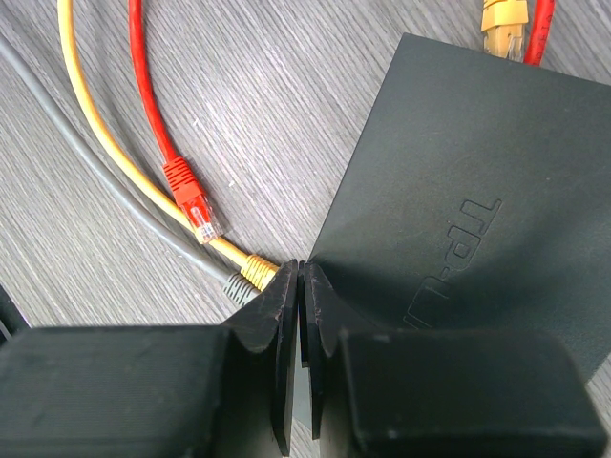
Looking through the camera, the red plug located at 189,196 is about 18.0 cm away.
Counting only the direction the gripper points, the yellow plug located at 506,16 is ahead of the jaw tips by 6.3 cm.
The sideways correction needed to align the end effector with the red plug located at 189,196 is 5.4 cm to the left.
